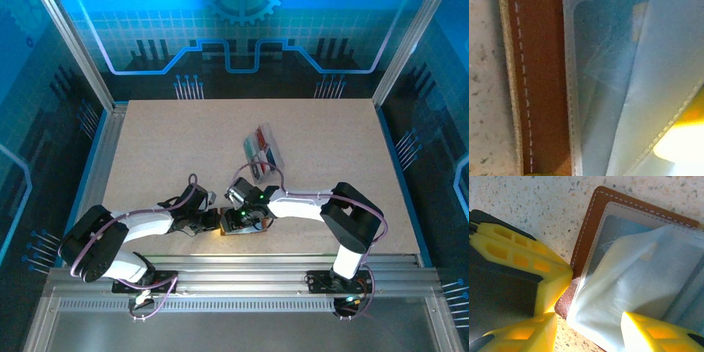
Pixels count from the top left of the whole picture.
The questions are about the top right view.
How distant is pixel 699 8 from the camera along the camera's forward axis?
4.86 inches

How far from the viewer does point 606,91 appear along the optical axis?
10.1 cm

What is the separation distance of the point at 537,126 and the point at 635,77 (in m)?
0.039

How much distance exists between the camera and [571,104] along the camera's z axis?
93 mm

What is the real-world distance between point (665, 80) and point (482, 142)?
0.216 feet

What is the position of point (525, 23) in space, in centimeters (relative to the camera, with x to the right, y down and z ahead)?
(-1.5, -1.5, 7.6)

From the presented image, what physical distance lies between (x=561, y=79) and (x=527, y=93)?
0.011m

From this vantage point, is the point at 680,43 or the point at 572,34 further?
the point at 680,43

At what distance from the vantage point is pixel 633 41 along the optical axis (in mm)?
104

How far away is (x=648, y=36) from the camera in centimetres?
10.8

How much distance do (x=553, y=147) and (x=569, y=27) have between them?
34mm

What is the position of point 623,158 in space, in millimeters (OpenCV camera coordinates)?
(12, 24, 115)

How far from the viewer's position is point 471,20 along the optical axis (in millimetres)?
70

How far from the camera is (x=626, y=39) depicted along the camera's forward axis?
10.2cm

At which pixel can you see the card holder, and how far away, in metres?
(541, 81), 0.084 metres

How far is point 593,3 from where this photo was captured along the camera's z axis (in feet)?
0.293

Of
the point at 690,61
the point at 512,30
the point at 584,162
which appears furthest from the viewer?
the point at 690,61

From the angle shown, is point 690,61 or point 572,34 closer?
point 572,34
